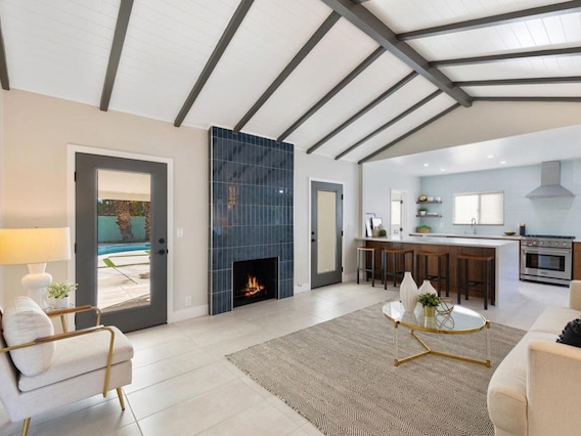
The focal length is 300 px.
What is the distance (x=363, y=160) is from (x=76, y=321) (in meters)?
5.65

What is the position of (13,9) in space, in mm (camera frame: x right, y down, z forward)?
(-2123, -1601, 2356)

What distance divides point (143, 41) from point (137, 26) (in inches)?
6.2

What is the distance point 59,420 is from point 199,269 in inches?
90.2

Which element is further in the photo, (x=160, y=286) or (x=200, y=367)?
(x=160, y=286)

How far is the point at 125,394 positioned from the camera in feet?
8.04

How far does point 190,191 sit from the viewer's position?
13.8 ft

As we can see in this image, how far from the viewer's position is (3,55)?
266 cm

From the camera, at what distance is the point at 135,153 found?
3.74 m

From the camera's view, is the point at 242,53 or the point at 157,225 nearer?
the point at 242,53

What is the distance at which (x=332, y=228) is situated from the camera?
6.15 m

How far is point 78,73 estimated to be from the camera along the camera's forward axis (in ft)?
9.79

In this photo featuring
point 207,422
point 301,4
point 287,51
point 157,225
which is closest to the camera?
point 207,422

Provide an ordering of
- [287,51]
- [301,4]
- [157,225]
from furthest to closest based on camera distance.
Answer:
[157,225] → [287,51] → [301,4]

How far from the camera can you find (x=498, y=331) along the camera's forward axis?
138 inches

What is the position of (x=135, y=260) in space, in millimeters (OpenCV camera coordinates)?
(-1925, 529, 3768)

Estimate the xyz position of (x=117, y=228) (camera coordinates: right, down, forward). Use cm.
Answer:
(-207, 13, 363)

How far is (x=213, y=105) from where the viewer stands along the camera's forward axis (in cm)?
389

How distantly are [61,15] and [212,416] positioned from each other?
3300 millimetres

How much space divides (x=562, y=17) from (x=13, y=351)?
4785 millimetres

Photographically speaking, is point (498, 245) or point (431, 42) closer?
point (431, 42)

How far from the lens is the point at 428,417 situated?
6.70 ft

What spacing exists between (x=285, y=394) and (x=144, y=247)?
8.36 feet
